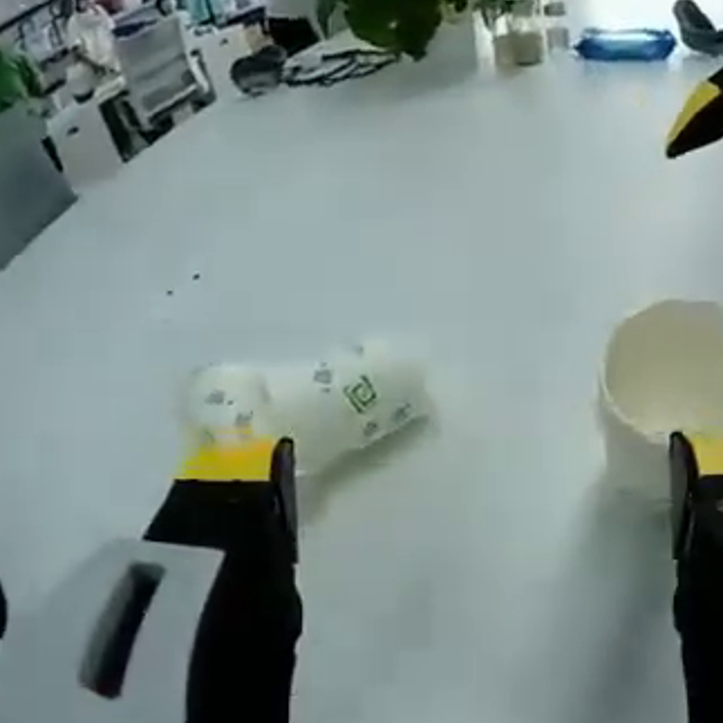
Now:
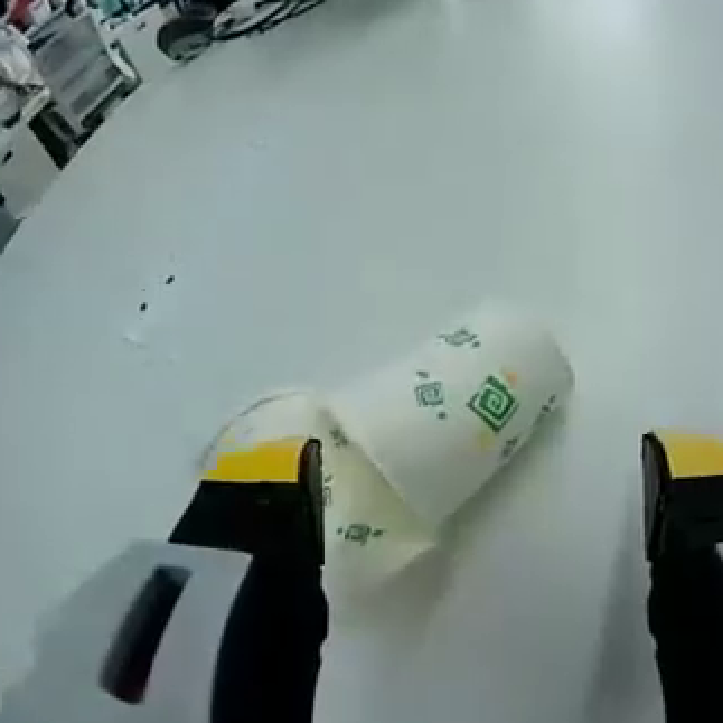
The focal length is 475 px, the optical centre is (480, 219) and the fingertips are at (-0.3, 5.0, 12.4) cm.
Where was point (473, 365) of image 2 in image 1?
[356, 367]
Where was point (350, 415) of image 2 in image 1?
[273, 380]
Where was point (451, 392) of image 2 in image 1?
[338, 380]
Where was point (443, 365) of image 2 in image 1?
[338, 362]
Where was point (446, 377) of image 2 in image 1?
[337, 370]
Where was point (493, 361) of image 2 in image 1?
[368, 367]
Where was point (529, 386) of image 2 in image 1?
[388, 389]
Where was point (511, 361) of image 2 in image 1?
[381, 371]
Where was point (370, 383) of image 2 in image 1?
[293, 365]
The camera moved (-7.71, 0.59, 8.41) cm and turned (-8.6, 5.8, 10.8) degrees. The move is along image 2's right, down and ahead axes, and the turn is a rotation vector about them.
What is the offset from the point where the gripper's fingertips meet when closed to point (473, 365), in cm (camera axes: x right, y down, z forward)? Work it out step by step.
Match in image 1: (356, 367)
Lens distortion: small
Corrected for the turn = (356, 367) rotated by (8.6, -5.8, -10.8) degrees = (333, 320)
Shift in x = 333 - 473 = -140 px
Pixels from centre = 333 - 480 = -147 px
Depth = (focal length * move right - pixels from centre * move ahead) / shift = (475 * (-7.71) - (-147) * 8.41) / (-140) = (-3662.25 - (-1236.27)) / (-140) = -2425.98 / (-140) = 17.3 cm
Right of the camera ~ -0.3 cm
Down from the camera ~ 5.5 cm
Offset = (right, down, depth) - fingertips = (-0.3, 5.5, 17.3) - (-0.3, 5.0, 12.4) = (0.0, 0.5, 4.9) cm
Is that point where the fingertips would close? no
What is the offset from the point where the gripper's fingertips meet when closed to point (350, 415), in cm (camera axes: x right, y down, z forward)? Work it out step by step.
Match in image 1: (273, 380)
Lens distortion: too large to triangulate
Depth by eye ~ 15.0 cm
Right of the camera ~ -4.5 cm
Down from the camera ~ 6.8 cm
Offset = (right, down, depth) - fingertips = (-4.5, 6.8, 15.0) - (-0.3, 5.0, 12.4) = (-4.2, 1.8, 2.6) cm
Is that point where the fingertips would close? no
